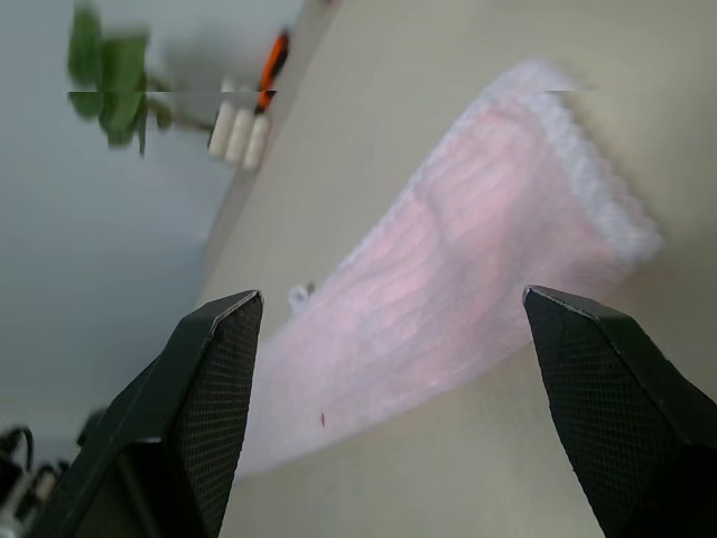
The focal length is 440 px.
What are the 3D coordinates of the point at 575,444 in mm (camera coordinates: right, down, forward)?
(40, 32, 79)

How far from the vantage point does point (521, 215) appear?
173mm

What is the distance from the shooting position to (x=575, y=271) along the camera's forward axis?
0.143 metres

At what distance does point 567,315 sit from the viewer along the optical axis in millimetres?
83

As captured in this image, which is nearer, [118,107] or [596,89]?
[596,89]

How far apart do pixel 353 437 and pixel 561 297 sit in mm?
188

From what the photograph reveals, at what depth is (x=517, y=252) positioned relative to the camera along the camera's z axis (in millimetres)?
171

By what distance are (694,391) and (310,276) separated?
31.2cm

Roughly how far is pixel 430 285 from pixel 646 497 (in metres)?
0.150

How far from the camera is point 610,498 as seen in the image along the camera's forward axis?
0.069 m

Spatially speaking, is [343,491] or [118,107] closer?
[343,491]

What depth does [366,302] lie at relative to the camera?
256 mm

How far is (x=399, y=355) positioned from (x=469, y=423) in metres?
0.056

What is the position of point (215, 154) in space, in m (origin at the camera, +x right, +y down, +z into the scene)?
(-0.212, -0.174, 0.677)

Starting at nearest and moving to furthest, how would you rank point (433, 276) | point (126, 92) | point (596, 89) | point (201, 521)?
1. point (201, 521)
2. point (596, 89)
3. point (433, 276)
4. point (126, 92)

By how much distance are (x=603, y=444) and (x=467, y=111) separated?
0.187 meters

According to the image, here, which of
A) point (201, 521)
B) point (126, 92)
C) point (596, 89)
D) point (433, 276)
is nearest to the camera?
point (201, 521)

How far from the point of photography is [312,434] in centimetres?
29.5

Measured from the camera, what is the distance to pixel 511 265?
172 mm

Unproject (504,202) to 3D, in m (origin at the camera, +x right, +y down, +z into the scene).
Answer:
(0.062, -0.027, 0.182)

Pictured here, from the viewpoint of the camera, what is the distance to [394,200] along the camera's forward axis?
275 millimetres

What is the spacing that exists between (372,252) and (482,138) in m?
0.093
